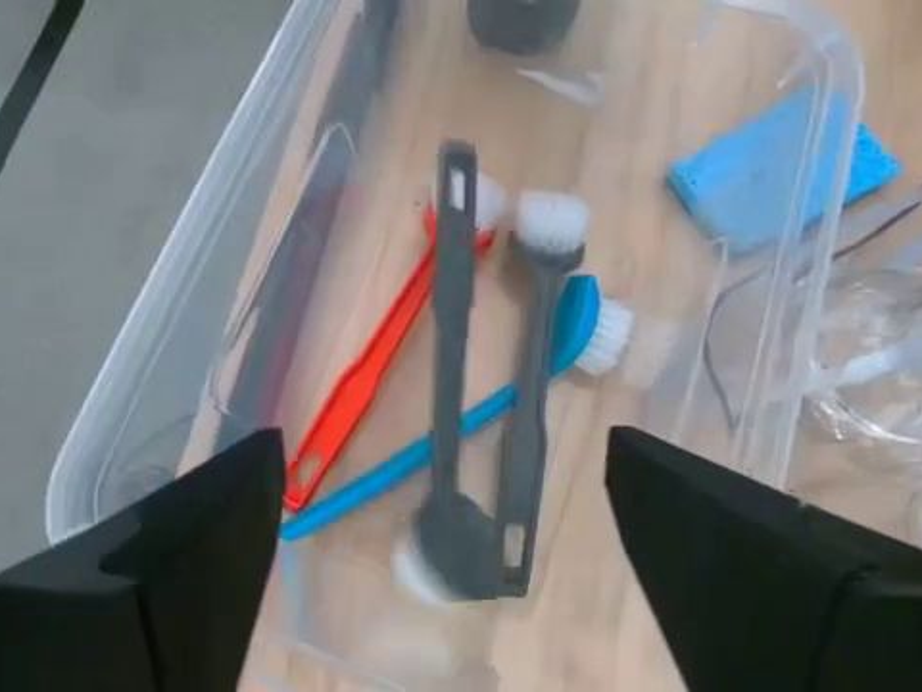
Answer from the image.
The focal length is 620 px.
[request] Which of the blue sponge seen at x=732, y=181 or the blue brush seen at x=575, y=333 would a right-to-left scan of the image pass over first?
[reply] The blue sponge
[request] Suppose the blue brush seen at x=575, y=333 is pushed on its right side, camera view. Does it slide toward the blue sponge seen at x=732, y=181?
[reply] No
